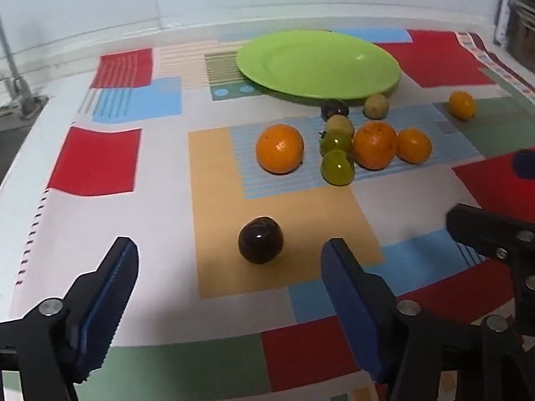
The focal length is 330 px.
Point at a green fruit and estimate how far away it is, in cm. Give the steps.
Position in the image: (338, 170)
Opposite edges: (338, 149), (338, 185)
Apparent span = 185 − 149 = 36 px
True span ≈ 2.8 cm
Distance from the camera = focal length × true span ÷ apparent span = 330 × 2.8 ÷ 36 = 25.7 cm
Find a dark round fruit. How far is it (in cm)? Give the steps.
Position in the image: (261, 237)
Opposite edges: (240, 253), (280, 229)
Apparent span = √((280 − 240)² + (253 − 229)²) = 47 px
True span ≈ 3.0 cm
Distance from the camera = focal length × true span ÷ apparent span = 330 × 3.0 ÷ 47 = 21.1 cm
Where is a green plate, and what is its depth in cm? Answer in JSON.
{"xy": [300, 64], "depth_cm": 42.8}
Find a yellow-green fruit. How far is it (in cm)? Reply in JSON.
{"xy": [377, 105], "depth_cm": 31.3}
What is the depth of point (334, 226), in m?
0.227
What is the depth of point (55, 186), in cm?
26.2
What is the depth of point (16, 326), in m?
0.063
